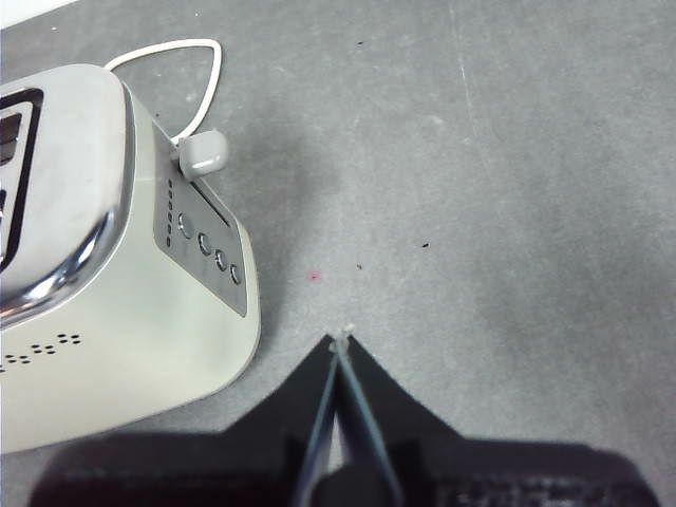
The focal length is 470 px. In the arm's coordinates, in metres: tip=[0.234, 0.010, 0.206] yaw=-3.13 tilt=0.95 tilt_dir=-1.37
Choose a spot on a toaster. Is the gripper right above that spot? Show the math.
Toaster: pixel (130, 314)
Going straight down, the gripper lands at: (422, 456)
Error right in the picture ≈ -0.120 m
Error up in the picture ≈ 0.045 m
Picture right, in the arm's axes = (cos(yaw), sin(yaw)) = (cos(-3.13), sin(-3.13)) = (-1.000, -0.012)
Picture up, in the arm's axes = (-sin(yaw), cos(yaw)) = (0.012, -1.000)
Move = error right · picture right + error up · picture up = -0.120 · (-1.000, -0.012) + 0.045 · (0.012, -1.000) = (0.121, -0.044) m
New position = tip + move = (0.234, 0.010) + (0.121, -0.044) = (0.355, -0.034) m
Distance to move = √(0.121² + (-0.044)²) = 0.129 m
Lined up (within 0.02 m)? 0.129 ≥ 0.02, so no
